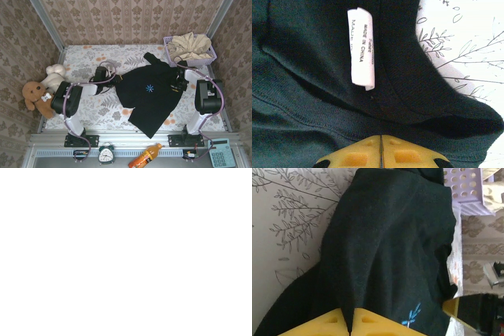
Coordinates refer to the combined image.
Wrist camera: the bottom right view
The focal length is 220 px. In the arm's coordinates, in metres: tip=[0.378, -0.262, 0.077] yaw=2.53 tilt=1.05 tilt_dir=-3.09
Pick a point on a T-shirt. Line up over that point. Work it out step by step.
T-shirt: pixel (388, 250)
Going straight down, the gripper lands at: (267, 305)
Error right in the image ≈ 0.123 m
Error up in the image ≈ 0.036 m
Image right, in the arm's axes = (cos(yaw), sin(yaw)) = (cos(2.53), sin(2.53)) = (-0.819, 0.574)
Image up, in the arm's axes = (-sin(yaw), cos(yaw)) = (-0.574, -0.819)
Move = error right × image right + error up × image up = 0.123 × (-0.819, 0.574) + 0.036 × (-0.574, -0.819) = (-0.121, 0.041) m
Goal = tip + move = (0.378, -0.262) + (-0.121, 0.041) = (0.257, -0.221) m
Length of the move = √((-0.121)² + 0.041²) = 0.128 m
Lined up before moving (within 0.02 m)? 0.128 ≥ 0.02, so no
